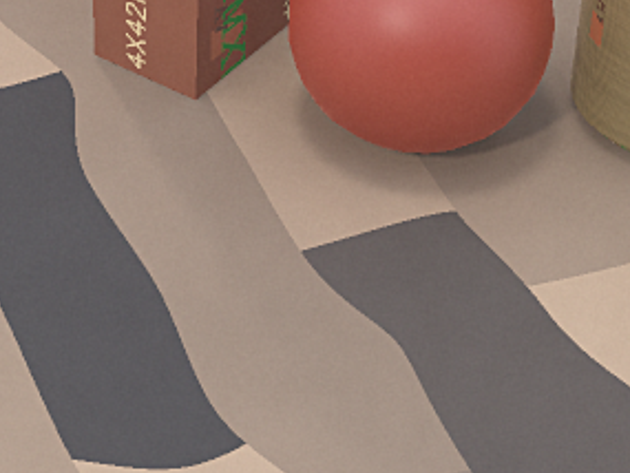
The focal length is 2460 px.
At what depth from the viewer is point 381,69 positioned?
708 millimetres

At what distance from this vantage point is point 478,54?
707mm

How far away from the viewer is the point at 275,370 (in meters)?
0.676

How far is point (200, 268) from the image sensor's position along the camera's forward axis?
70.7 centimetres

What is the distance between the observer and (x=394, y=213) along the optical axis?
0.730 meters

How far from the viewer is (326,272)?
2.324 ft

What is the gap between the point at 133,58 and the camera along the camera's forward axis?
773 millimetres
